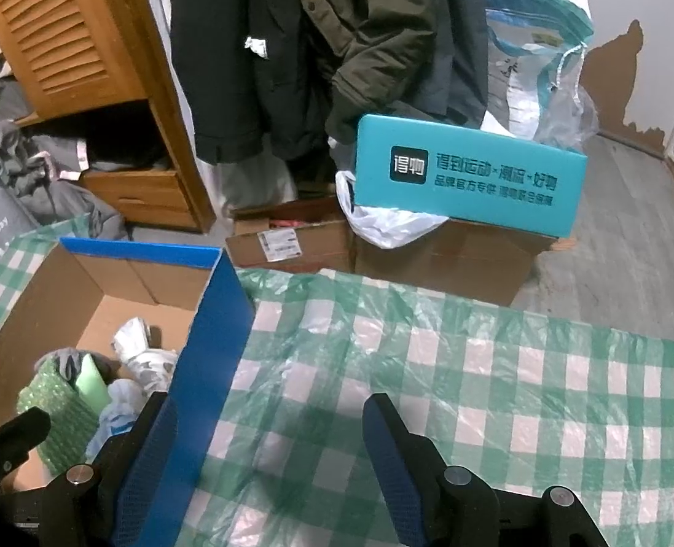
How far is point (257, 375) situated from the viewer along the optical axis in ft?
1.120

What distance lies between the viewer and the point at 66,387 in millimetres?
271

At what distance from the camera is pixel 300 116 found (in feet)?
1.842

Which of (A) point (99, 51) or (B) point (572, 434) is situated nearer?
(B) point (572, 434)

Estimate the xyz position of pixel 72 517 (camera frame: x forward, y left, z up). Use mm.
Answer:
(49, 50, -48)

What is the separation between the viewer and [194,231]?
3.253ft

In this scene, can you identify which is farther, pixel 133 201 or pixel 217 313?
pixel 133 201

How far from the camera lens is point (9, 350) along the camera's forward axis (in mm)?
275

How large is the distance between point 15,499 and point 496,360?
38.0 cm

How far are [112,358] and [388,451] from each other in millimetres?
383

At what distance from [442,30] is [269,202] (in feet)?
1.886

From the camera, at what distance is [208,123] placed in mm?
559

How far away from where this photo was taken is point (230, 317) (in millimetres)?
323

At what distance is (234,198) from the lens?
0.816 meters

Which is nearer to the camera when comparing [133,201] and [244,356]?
[244,356]

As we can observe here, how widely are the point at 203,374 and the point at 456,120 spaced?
0.467 meters

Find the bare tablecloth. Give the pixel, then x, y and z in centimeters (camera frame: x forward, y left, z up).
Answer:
[470, 400], at (33.2, -13.1, -11.6)

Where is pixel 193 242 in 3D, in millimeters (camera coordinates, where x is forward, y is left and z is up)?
(978, 388, 90)
